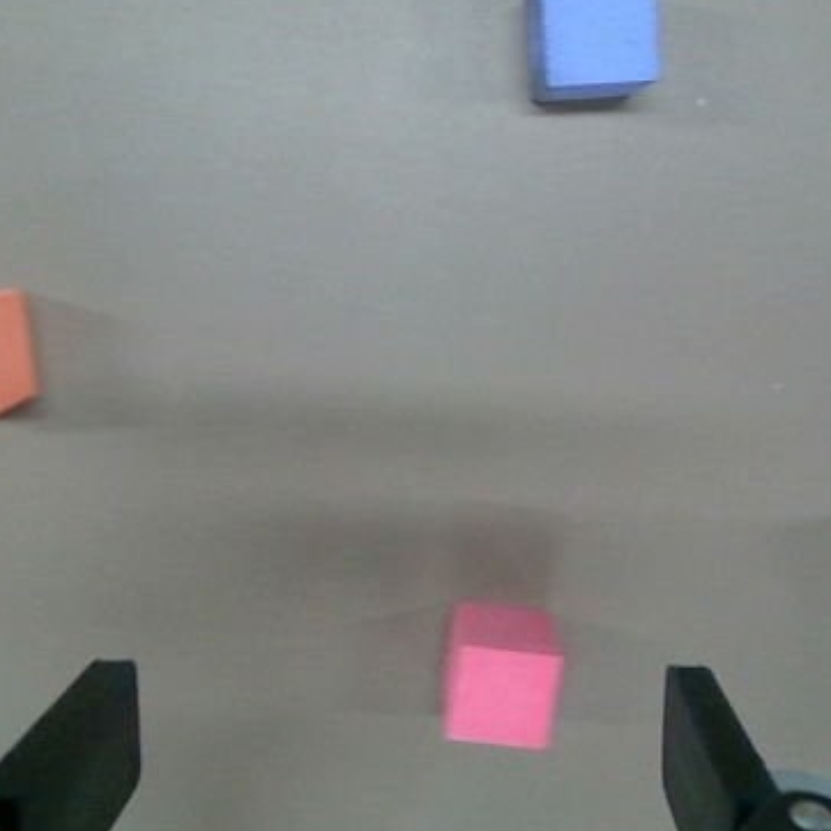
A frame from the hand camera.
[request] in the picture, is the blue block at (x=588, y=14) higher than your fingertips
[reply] Yes.
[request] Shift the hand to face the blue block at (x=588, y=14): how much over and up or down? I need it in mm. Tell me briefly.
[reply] Translate 75 mm right and 207 mm up.
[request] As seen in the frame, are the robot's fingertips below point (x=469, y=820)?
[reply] No.
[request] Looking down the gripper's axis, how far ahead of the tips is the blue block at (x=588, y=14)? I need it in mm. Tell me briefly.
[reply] 311 mm ahead.
